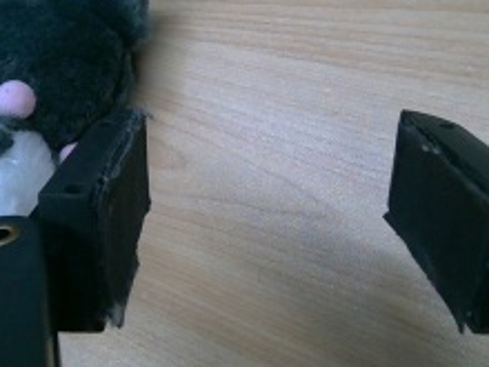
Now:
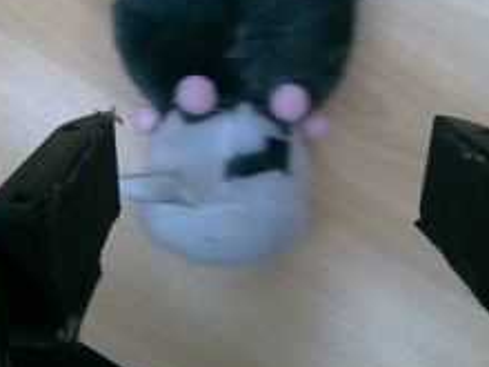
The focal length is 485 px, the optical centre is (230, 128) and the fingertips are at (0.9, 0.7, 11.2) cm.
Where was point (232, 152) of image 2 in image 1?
out of view
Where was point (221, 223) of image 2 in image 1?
out of view
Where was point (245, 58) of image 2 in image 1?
out of view
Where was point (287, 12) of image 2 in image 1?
[23, 27]
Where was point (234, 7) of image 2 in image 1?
out of view
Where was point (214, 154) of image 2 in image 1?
out of view
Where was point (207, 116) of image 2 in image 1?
out of view
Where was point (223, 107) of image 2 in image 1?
out of view
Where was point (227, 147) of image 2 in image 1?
out of view
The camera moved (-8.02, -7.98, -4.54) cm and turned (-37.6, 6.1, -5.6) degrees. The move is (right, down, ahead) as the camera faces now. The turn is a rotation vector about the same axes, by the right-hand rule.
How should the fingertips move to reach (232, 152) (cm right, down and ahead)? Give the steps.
Same point in image 1: out of view, so can't triangulate
Estimated depth ≈ 12.7 cm
Right of the camera = (x - centre x) · depth / focal length = (232 - 230) · 12.7 / 485 = 0.1 cm
Down from the camera = (y - centre y) · depth / focal length = (152 - 128) · 12.7 / 485 = 0.6 cm
From the fingertips = (right, down, depth) - fingertips = (0.1, 0.6, 12.7) - (0.9, 0.7, 11.2) = (-0.8, -0.1, 1.5) cm
Between the fingers? maybe
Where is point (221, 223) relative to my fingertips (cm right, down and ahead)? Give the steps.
Same point in image 1: out of view, so can't triangulate
Estimated depth ≈ 12.7 cm
Right of the camera = (x - centre x) · depth / focal length = (221 - 230) · 12.7 / 485 = -0.2 cm
Down from the camera = (y - centre y) · depth / focal length = (223 - 128) · 12.7 / 485 = 2.5 cm
From the fingertips = (right, down, depth) - fingertips = (-0.2, 2.5, 12.7) - (0.9, 0.7, 11.2) = (-1.1, 1.8, 1.5) cm
Between the fingers? no
